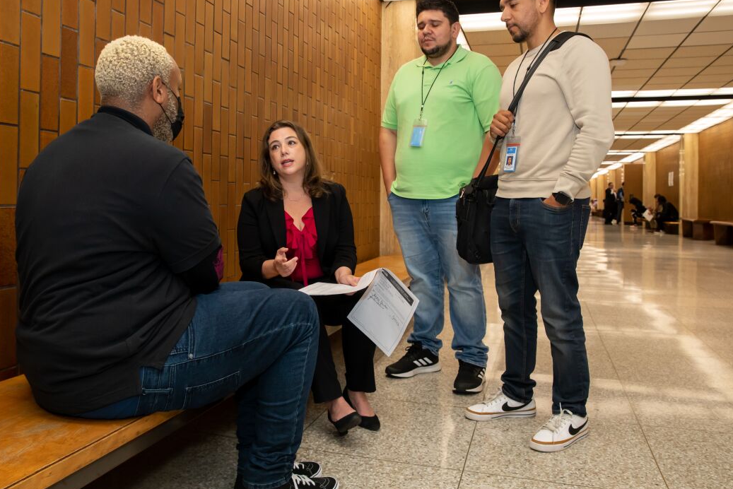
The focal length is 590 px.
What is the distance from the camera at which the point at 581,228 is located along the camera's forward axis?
198cm

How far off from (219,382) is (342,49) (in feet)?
12.8

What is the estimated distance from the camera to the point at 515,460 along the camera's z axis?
1869 millimetres

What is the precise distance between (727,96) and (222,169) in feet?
38.0

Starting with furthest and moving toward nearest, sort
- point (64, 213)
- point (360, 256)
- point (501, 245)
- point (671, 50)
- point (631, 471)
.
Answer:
point (671, 50) > point (360, 256) > point (501, 245) > point (631, 471) > point (64, 213)

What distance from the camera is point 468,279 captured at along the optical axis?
104 inches

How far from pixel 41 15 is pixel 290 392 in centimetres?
138

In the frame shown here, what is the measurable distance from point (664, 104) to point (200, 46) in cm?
1180

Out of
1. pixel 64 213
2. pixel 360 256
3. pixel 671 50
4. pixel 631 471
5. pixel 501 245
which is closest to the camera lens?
pixel 64 213

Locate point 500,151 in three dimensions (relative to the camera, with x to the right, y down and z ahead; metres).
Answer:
(0.49, -0.34, 2.16)

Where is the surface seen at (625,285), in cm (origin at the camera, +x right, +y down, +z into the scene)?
(257, 41, 592)

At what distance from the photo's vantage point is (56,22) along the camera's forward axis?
184cm

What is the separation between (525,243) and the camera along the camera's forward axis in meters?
2.03

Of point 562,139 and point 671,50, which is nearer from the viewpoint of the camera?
point 562,139

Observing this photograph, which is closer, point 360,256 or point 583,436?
point 583,436

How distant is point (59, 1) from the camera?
72.9 inches

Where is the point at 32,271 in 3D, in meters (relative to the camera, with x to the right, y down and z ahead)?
(-0.69, 0.06, 1.19)

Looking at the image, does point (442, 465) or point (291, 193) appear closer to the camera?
point (442, 465)

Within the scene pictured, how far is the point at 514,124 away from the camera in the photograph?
2.09 metres

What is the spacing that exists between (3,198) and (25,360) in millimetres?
649

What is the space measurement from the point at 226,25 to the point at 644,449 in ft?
8.40

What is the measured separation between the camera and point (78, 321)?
45.9 inches

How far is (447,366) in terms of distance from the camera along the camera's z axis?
2.94m
